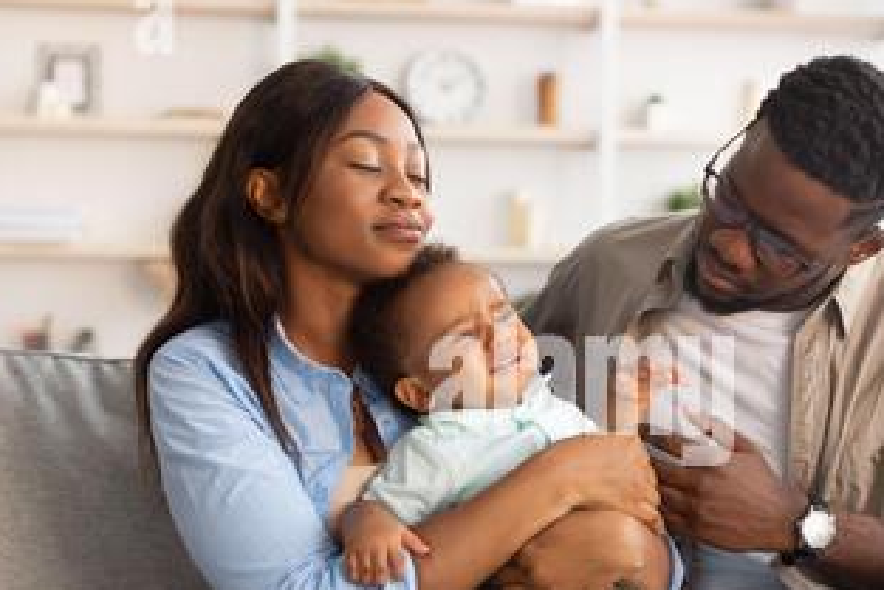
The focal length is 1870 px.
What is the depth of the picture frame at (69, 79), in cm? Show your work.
Edges: (73, 46), (73, 112)
Physical size: about 21.1 cm
Size in the image = 112 - 46 = 66 px
Distance from the camera = focal length * physical size / size in the image = 1870 * 21.1 / 66 = 597.8 cm
